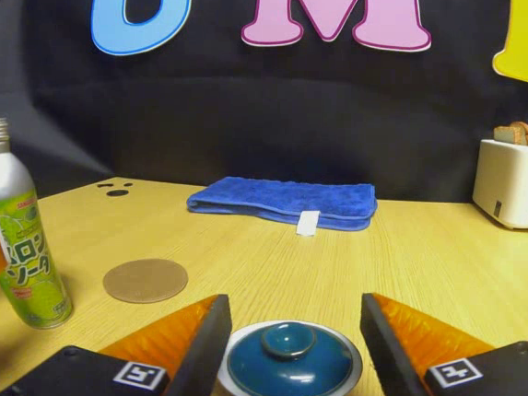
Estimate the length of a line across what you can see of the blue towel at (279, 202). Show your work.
Physical span ≈ 36.6 cm
Edge pixels: (189, 198), (375, 208)
Span in the image = √((375 − 189)² + (208 − 198)²) = 186 px
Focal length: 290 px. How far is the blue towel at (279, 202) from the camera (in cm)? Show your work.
Depth = focal length × physical span ÷ span in the image = 290 × 36.6 ÷ 186 = 57.1 cm
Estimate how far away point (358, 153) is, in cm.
62.4
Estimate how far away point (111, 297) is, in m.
0.228
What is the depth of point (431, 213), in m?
0.579
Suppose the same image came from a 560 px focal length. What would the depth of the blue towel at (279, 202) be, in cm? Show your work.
Depth = focal length × physical span ÷ span in the image = 560 × 36.6 ÷ 186 = 110.2 cm
